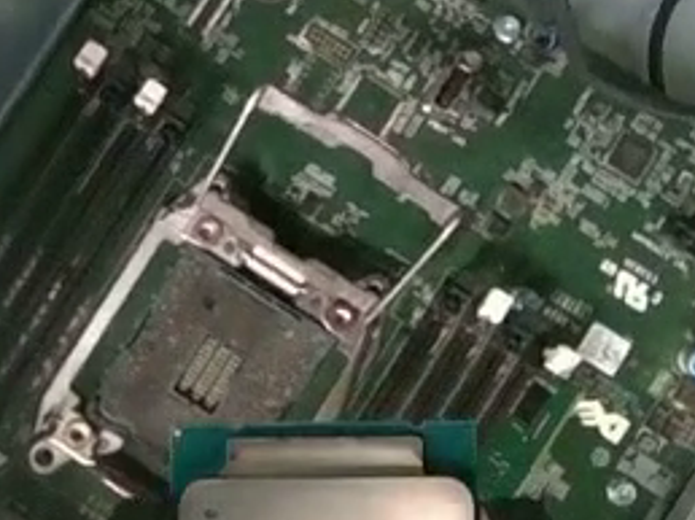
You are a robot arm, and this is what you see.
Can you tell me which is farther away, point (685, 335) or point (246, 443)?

Point (685, 335)

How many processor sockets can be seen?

One

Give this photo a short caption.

Processor above an open motherboard socket

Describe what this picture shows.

A metal-topped chip with a teal edge is in front of a green circuit board that has an open socket with a raised metal frame and dark slots on both sides.

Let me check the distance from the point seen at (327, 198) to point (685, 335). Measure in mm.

113mm

